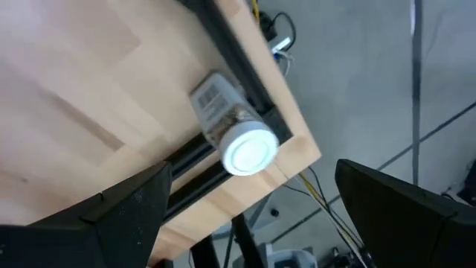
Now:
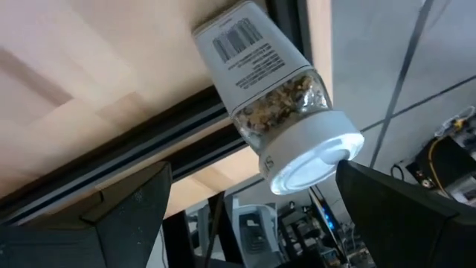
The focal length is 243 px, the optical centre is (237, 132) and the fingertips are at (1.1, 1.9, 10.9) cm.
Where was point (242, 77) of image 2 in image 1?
[209, 115]
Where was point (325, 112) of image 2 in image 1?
[246, 122]
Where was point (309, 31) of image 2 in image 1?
[259, 82]
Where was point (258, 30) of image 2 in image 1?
[217, 89]
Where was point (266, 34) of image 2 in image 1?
[221, 90]
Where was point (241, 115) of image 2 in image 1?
[208, 134]
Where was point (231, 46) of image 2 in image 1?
[206, 100]
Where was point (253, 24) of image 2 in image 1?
[216, 86]
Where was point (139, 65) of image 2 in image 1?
[161, 119]
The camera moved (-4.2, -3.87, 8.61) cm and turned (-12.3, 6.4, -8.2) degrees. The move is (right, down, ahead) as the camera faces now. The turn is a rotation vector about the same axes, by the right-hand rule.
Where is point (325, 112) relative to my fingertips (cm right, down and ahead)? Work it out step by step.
Same point in image 1: (246, 122)
Lens distortion: small
With the camera's turn undone = (246, 122) rotated by (12.3, -6.4, 8.2) degrees = (224, 68)
Shift in x = 224 − 325 = -101 px
Pixels from centre = 224 − 237 = -13 px
Depth = (focal length × move right − pixels from centre × move ahead) ÷ shift = (243 × (-4.2) − (-13) × 8.61) ÷ (-101) = (-1020.6 − (-111.93)) ÷ (-101) = -908.67 ÷ (-101) = 9.0 cm
Right of the camera = (x − centre x) × depth ÷ focal length = (325 − 237) × 9.0 ÷ 243 = 3.3 cm
Down from the camera = (y − centre y) × depth ÷ focal length = (112 − 132) × 9.0 ÷ 243 = -0.7 cm
From the fingertips = (right, down, depth) − fingertips = (3.3, -0.7, 9.0) − (1.1, 1.9, 10.9) = (2.2, -2.6, -1.9) cm
Between the fingers? no
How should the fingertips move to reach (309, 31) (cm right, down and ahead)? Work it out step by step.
Same point in image 1: (259, 82)
Lens distortion: small
With the camera's turn undone = (259, 82) rotated by (12.3, -6.4, 8.2) degrees = (244, 27)
Shift in x = 244 − 309 = -65 px
Pixels from centre = 244 − 237 = 7 px
Depth = (focal length × move right − pixels from centre × move ahead) ÷ shift = (243 × (-4.2) − 7 × 8.61) ÷ (-65) = (-1020.6 − 60.27) ÷ (-65) = -1080.87 ÷ (-65) = 16.6 cm
Right of the camera = (x − centre x) × depth ÷ focal length = (309 − 237) × 16.6 ÷ 243 = 4.9 cm
Down from the camera = (y − centre y) × depth ÷ focal length = (31 − 132) × 16.6 ÷ 243 = -6.9 cm
From the fingertips = (right, down, depth) − fingertips = (4.9, -6.9, 16.6) − (1.1, 1.9, 10.9) = (3.8, -8.8, 5.7) cm
Between the fingers? no
